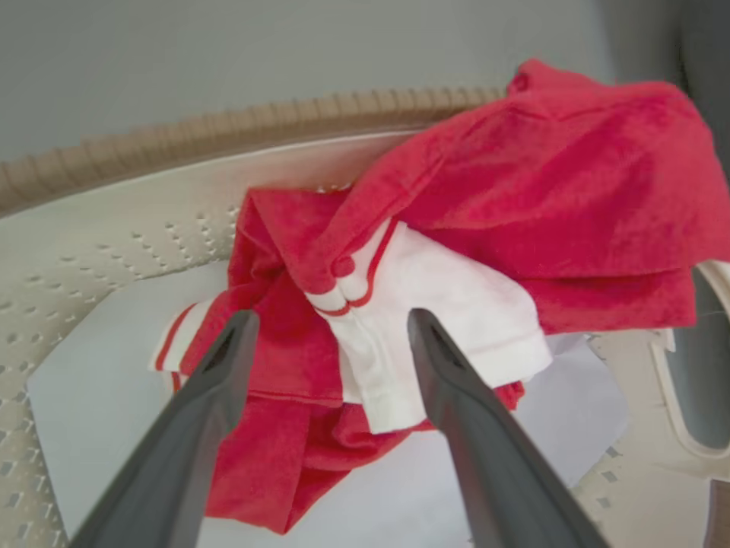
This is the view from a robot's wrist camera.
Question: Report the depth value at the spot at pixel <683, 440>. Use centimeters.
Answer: The camera is 17.0 centimeters from the spot at pixel <683, 440>.

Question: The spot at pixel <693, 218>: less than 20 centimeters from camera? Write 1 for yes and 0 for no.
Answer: 1

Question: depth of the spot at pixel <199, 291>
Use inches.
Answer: Its depth is about 7.2 inches.

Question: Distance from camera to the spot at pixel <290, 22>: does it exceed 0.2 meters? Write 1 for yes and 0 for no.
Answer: 1

